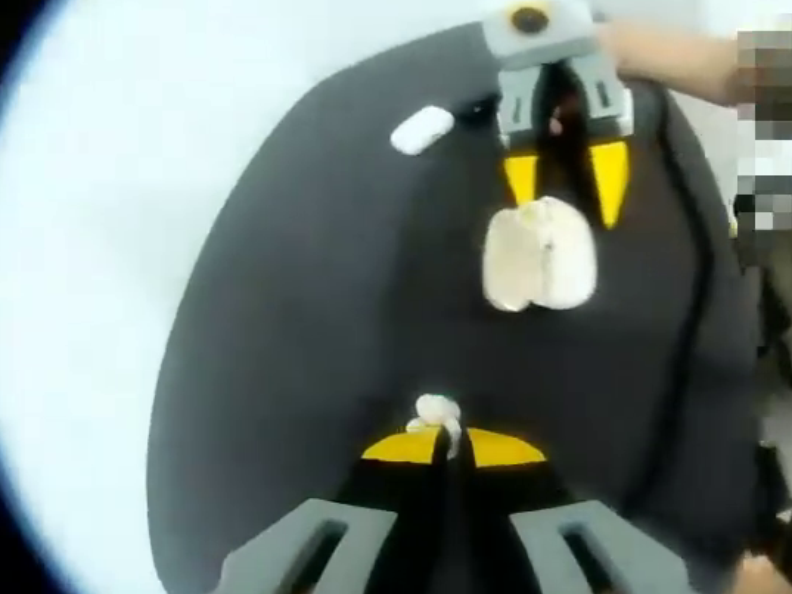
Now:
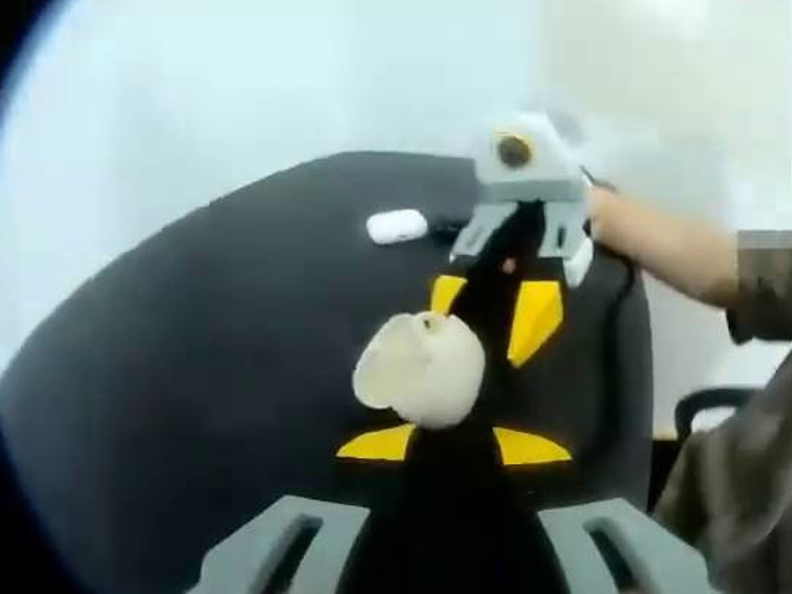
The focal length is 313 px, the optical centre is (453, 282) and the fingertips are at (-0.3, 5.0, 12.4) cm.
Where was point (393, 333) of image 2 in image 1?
[504, 232]
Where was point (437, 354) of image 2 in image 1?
[555, 240]
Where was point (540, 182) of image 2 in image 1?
[561, 42]
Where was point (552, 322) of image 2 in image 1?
[625, 174]
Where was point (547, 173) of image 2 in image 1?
[567, 32]
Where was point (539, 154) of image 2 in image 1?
[555, 17]
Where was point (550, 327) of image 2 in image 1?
[625, 180]
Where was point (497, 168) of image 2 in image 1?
[514, 40]
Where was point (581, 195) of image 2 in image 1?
[599, 42]
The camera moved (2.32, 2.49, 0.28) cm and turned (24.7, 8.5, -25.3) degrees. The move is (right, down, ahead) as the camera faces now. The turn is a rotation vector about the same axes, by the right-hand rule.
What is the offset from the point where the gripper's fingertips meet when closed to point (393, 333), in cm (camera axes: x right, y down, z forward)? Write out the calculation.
In image 1: (504, 232)
Lens distortion: small
Corrected for the turn = (504, 232) rotated by (-24.7, -8.5, 25.3) degrees = (445, 382)
Disparity in x = 445 - 393 = 52 px
Pixels from centre = 445 - 453 = -8 px
Depth = (focal length × move right - pixels from centre × move ahead) / disparity = (313 × 2.32 - (-8) × 0.28) / 52 = (726.16 - (-2.24)) / 52 = 728.4 / 52 = 14.0 cm
Right of the camera = (x - centre x) × depth / focal length = (393 - 453) × 14.0 / 313 = -2.7 cm
Down from the camera = (y - centre y) × depth / focal length = (333 - 282) × 14.0 / 313 = 2.3 cm
From the fingertips = (right, down, depth) - fingertips = (-2.7, 2.3, 14.0) - (-0.3, 5.0, 12.4) = (-2.4, -2.7, 1.6) cm
Is that point where the fingertips would close? no
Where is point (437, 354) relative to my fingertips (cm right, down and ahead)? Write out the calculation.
In image 1: (555, 240)
Lens distortion: small
Corrected for the turn = (555, 240) rotated by (-24.7, -8.5, 25.3) degrees = (489, 413)
Disparity in y = 413 - 354 = 59 px
Pixels from centre = 413 - 282 = 131 px
Depth = (focal length × move down - pixels from centre × move ahead) / disparity = (313 × 2.49 - 131 × 0.28) / 59 = (779.37 - 36.68) / 59 = 742.69 / 59 = 12.6 cm
Right of the camera = (x - centre x) × depth / focal length = (437 - 453) × 12.6 / 313 = -0.6 cm
Down from the camera = (y - centre y) × depth / focal length = (354 - 282) × 12.6 / 313 = 2.9 cm
From the fingertips = (right, down, depth) - fingertips = (-0.6, 2.9, 12.6) - (-0.3, 5.0, 12.4) = (-0.3, -2.1, 0.2) cm
Is that point where the fingertips would close? no
